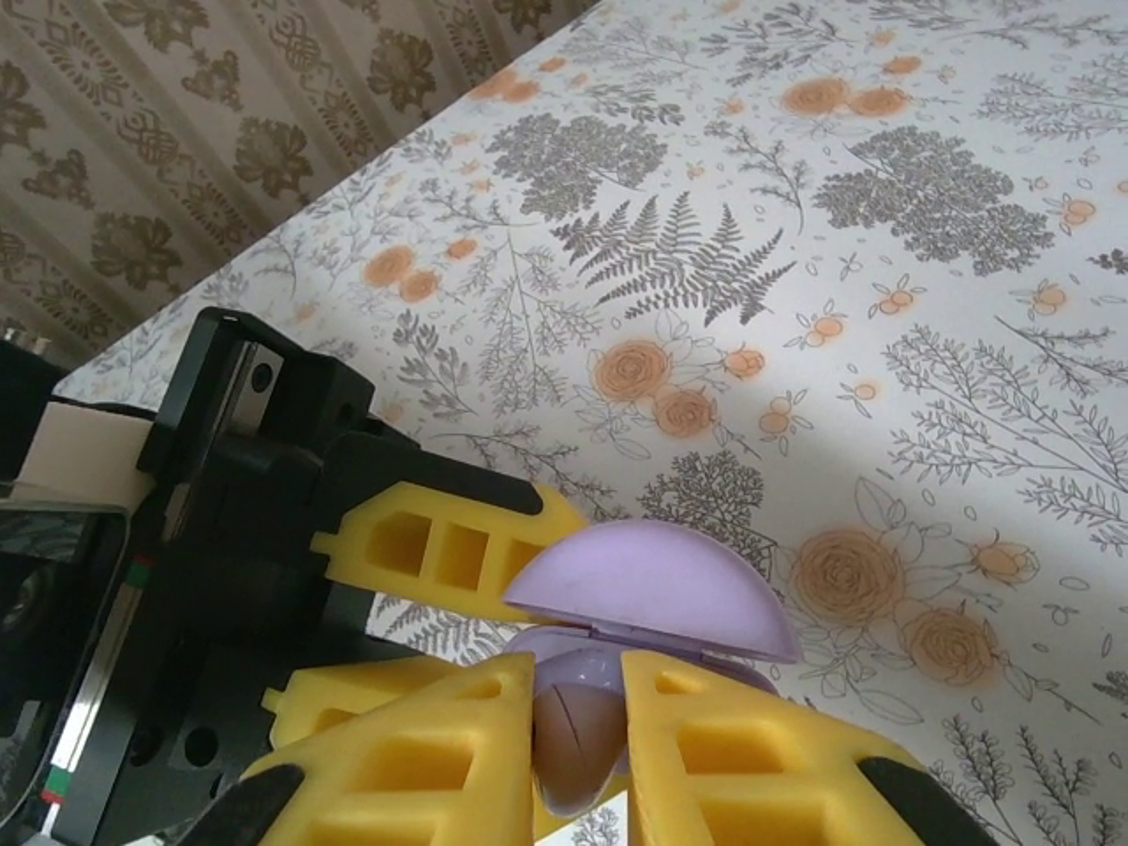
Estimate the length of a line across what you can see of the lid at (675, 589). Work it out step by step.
Real span ~ 3.7 cm
Endpoints: (541, 554), (786, 619)
Span in pixels = sqrt((786 - 541)**2 + (619 - 554)**2) = 253 px
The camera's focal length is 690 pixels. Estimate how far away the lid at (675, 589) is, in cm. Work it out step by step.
Depth = focal length * real span / span in pixels = 690 * 3.7 / 253 = 10.1 cm
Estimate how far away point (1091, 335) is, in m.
0.290
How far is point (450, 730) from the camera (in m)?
0.071
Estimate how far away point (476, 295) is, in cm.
43.2
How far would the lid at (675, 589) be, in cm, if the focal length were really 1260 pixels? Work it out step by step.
Depth = focal length * real span / span in pixels = 1260 * 3.7 / 253 = 18.4 cm
